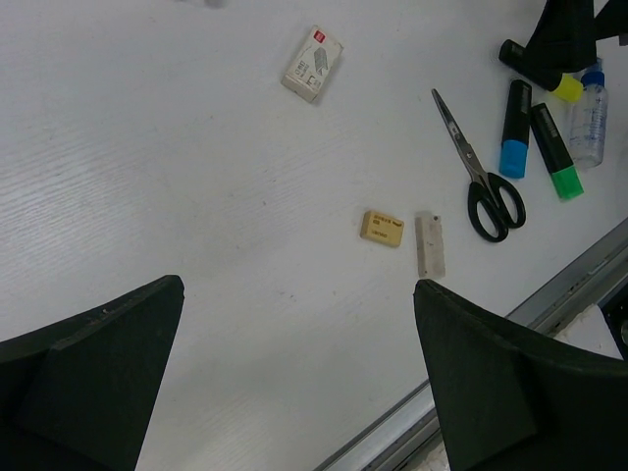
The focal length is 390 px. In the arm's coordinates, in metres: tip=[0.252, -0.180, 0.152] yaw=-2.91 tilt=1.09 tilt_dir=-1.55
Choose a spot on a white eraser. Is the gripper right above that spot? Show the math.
White eraser: at (308, 71)
Spot straight below the gripper: (231, 294)
Gap right in the image ~ 0.048 m
Gap up in the image ~ 0.173 m
Image right, in the arm's axes = (cos(yaw), sin(yaw)) = (cos(-2.91), sin(-2.91)) = (-0.973, -0.230)
Image up, in the arm's axes = (-sin(yaw), cos(yaw)) = (0.230, -0.973)
Move = gap right * image right + gap up * image up = 0.048 * (-0.973, -0.230) + 0.173 * (0.230, -0.973) = (-0.007, -0.179) m
Goal = tip + move = (0.252, -0.180) + (-0.007, -0.179) = (0.245, -0.359) m
Distance to move = sqrt((-0.007)**2 + (-0.179)**2) = 0.179 m
Lined up (within 0.02 m)? 0.179 >= 0.02, so no
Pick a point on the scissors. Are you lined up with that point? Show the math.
Scissors: at (487, 186)
Spot straight below the gripper: (231, 294)
Gap right in the image ~ 0.234 m
Gap up in the image ~ 0.104 m
Image right, in the arm's axes = (cos(yaw), sin(yaw)) = (cos(-2.91), sin(-2.91)) = (-0.973, -0.230)
Image up, in the arm's axes = (-sin(yaw), cos(yaw)) = (0.230, -0.973)
Move = gap right * image right + gap up * image up = 0.234 * (-0.973, -0.230) + 0.104 * (0.230, -0.973) = (-0.204, -0.155) m
Goal = tip + move = (0.252, -0.180) + (-0.204, -0.155) = (0.048, -0.335) m
Distance to move = sqrt((-0.204)**2 + (-0.155)**2) = 0.256 m
Lined up (within 0.02 m)? 0.256 >= 0.02, so no
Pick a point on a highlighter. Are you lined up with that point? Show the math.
Highlighter: at (563, 85)
Spot straight below the gripper: (231, 294)
Gap right in the image ~ 0.338 m
Gap up in the image ~ 0.225 m
Image right, in the arm's axes = (cos(yaw), sin(yaw)) = (cos(-2.91), sin(-2.91)) = (-0.973, -0.230)
Image up, in the arm's axes = (-sin(yaw), cos(yaw)) = (0.230, -0.973)
Move = gap right * image right + gap up * image up = 0.338 * (-0.973, -0.230) + 0.225 * (0.230, -0.973) = (-0.277, -0.297) m
Goal = tip + move = (0.252, -0.180) + (-0.277, -0.297) = (-0.025, -0.477) m
Distance to move = sqrt((-0.277)**2 + (-0.297)**2) = 0.406 m
Lined up (within 0.02 m)? 0.406 >= 0.02, so no
